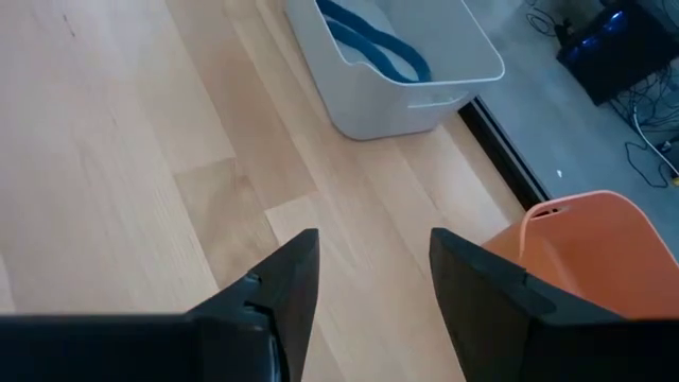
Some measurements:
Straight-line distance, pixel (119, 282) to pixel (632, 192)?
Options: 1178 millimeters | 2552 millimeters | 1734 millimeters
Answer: 2552 millimeters
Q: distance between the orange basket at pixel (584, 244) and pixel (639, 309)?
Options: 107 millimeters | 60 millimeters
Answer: 60 millimeters
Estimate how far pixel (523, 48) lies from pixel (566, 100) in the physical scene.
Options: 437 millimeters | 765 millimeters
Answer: 437 millimeters
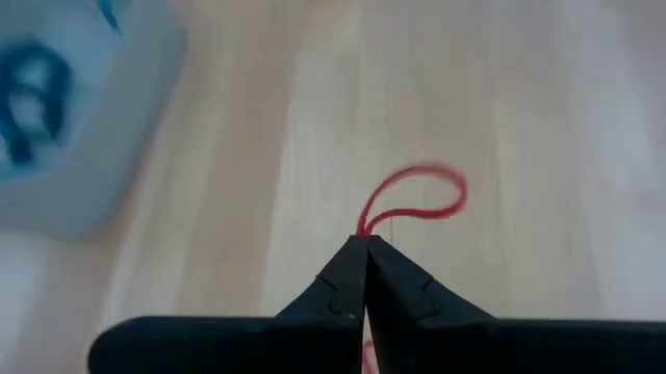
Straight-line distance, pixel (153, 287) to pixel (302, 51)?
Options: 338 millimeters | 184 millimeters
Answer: 184 millimeters
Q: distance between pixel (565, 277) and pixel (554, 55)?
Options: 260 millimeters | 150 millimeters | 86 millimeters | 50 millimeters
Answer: 150 millimeters
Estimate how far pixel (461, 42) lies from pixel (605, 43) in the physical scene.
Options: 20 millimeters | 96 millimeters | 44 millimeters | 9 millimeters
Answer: 96 millimeters
